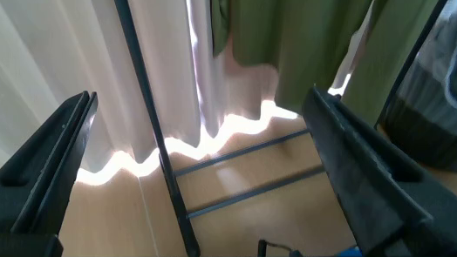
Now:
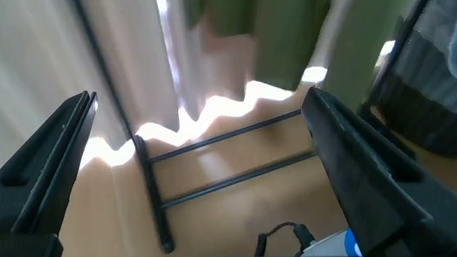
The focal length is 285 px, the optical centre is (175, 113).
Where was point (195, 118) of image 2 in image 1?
[213, 135]
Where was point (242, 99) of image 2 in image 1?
[257, 118]
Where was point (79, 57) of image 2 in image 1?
[117, 83]
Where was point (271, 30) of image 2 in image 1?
[294, 67]
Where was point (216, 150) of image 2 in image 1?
[233, 165]
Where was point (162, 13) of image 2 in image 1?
[193, 46]
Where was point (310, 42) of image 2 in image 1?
[327, 78]
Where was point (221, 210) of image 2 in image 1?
[241, 221]
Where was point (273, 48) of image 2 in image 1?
[294, 81]
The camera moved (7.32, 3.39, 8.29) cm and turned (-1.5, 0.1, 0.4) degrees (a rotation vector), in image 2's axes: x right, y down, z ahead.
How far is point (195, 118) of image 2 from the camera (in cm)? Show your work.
In image 1: (213, 135)
Lens distortion: small
Corrected for the turn = (213, 135) rotated by (1.5, -0.1, -0.4) degrees = (213, 127)
Disparity in x = 213 - 195 = 18 px
Pixels from centre = 213 - 175 = 38 px
Depth = (focal length * move right - pixels from centre * move ahead) / disparity = (285 * 7.32 - 38 * 8.29) / 18 = (2086.2 - 315.02) / 18 = 1771.18 / 18 = 98.4 cm
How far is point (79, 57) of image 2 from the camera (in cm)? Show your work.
In image 1: (117, 83)
Lens distortion: small
Corrected for the turn = (117, 83) rotated by (1.5, -0.1, -0.4) degrees = (116, 76)
Disparity in x = 116 - 79 = 37 px
Pixels from centre = 116 - 175 = -59 px
Depth = (focal length * move right - pixels from centre * move ahead) / disparity = (285 * 7.32 - (-59) * 8.29) / 37 = (2086.2 - (-489.11)) / 37 = 2575.31 / 37 = 69.6 cm
